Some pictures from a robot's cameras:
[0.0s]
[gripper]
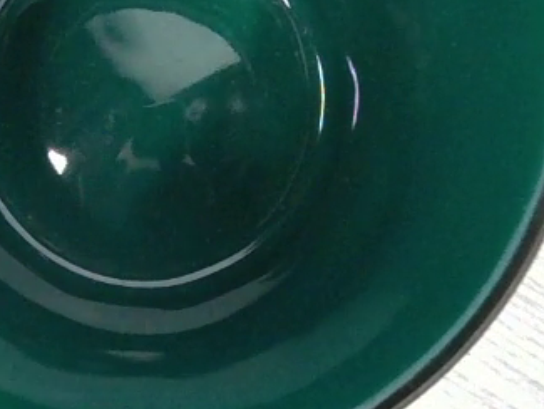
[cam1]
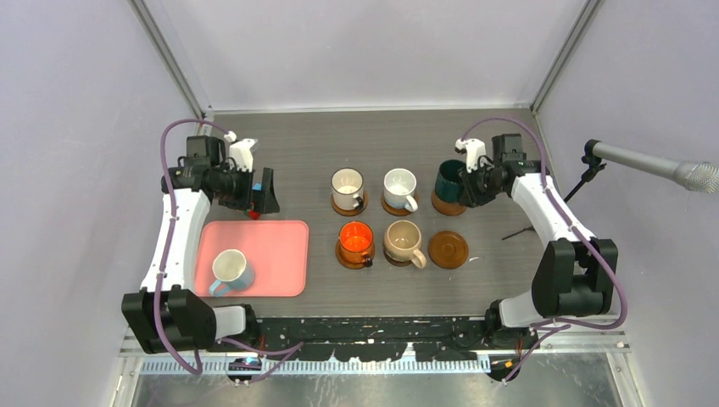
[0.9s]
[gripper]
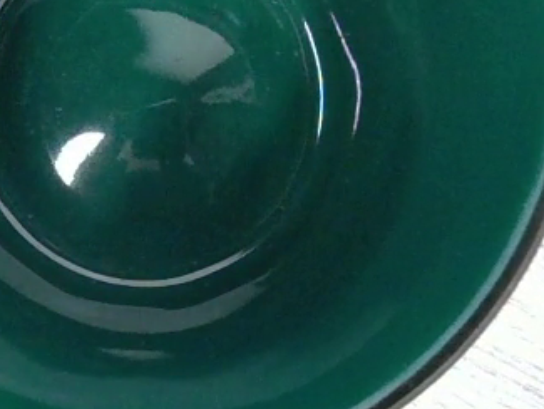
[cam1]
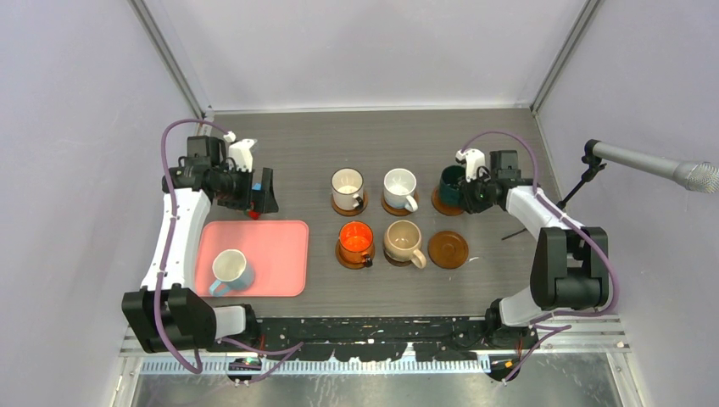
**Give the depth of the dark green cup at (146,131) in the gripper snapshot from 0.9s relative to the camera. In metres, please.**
About 0.145 m from the camera.

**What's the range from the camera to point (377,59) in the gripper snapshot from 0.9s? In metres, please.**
Estimated at 0.127 m.

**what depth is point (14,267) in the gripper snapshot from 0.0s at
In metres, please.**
Its depth is about 0.124 m.

